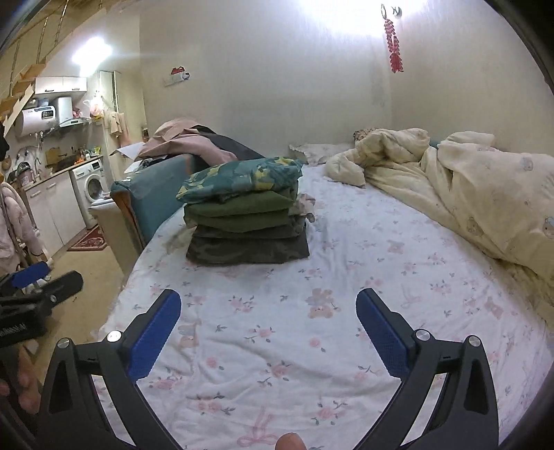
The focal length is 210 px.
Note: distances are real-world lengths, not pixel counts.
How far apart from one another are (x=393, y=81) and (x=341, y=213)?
57.84 inches

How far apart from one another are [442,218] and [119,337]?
2.536ft

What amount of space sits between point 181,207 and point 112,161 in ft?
8.258

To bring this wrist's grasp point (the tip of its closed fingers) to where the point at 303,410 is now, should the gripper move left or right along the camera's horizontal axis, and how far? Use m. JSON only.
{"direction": "right", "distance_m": 0.044}

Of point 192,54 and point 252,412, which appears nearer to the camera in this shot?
point 252,412

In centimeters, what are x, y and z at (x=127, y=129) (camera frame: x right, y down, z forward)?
(-205.9, -146.2, 234.3)

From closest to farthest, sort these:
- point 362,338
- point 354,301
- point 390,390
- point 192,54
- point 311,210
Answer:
point 390,390 < point 362,338 < point 354,301 < point 311,210 < point 192,54

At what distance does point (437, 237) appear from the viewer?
1.534ft

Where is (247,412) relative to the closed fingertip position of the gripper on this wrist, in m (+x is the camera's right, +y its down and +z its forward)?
(-0.029, 0.199, 0.069)

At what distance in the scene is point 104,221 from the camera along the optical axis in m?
0.742

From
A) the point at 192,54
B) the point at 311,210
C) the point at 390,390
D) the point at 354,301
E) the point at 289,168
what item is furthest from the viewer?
the point at 192,54

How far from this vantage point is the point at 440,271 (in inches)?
14.10

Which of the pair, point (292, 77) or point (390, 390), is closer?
point (390, 390)

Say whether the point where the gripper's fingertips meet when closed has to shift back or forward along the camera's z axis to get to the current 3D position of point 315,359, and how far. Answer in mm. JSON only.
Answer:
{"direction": "forward", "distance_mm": 136}

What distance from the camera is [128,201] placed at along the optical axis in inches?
18.95

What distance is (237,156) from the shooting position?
107.4 cm

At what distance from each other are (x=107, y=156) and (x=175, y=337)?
299.7 centimetres

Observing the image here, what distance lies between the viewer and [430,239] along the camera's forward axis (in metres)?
0.468

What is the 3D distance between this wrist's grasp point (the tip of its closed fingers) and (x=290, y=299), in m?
0.272

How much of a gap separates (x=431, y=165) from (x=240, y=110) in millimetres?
1336

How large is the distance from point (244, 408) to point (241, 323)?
0.154 metres

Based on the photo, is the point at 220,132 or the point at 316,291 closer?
the point at 316,291

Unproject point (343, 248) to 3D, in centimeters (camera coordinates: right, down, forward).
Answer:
(18.2, 4.4, 49.6)

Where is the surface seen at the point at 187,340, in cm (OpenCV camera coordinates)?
(-13.6, 18.3, 30.3)

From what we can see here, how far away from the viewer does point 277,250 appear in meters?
0.476

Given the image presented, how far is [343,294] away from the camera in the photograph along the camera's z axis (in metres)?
0.370

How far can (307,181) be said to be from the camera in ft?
3.318
